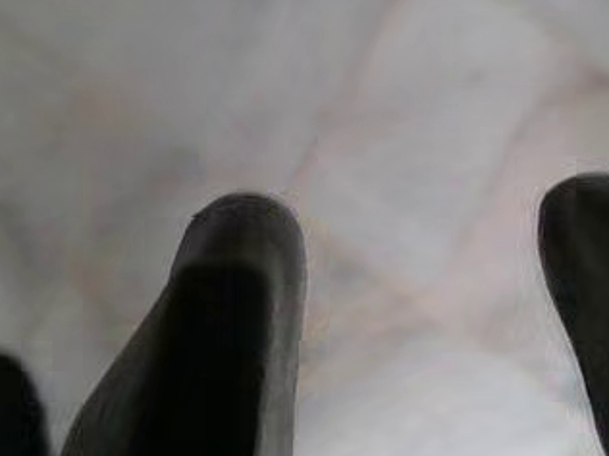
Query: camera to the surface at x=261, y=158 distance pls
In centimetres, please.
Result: Around 66.4 centimetres
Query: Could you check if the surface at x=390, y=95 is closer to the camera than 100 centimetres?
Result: Yes
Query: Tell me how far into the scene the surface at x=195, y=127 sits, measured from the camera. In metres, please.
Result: Around 0.668 metres
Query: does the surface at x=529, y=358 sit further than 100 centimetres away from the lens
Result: No
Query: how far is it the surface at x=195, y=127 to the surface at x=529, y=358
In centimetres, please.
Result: Around 34.1 centimetres
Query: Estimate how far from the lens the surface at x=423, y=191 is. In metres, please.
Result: Around 0.656 metres
